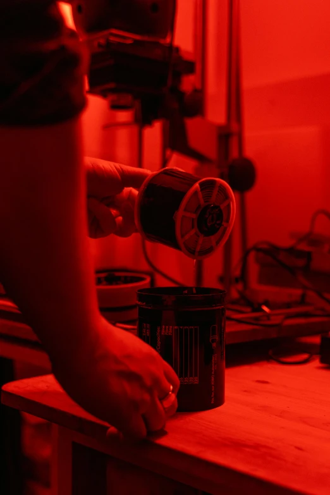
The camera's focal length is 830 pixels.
The plastic film reel at x=186, y=212 measures 10.6 centimeters across.
From where the picture was taken, the black developing tank at x=188, y=339 is about 85.1 centimeters away.
Physically, the black developing tank at x=188, y=339 is about 13.2 centimeters in length.
The camera sees the plastic film reel at x=186, y=212 at a depth of 87.7 centimeters.
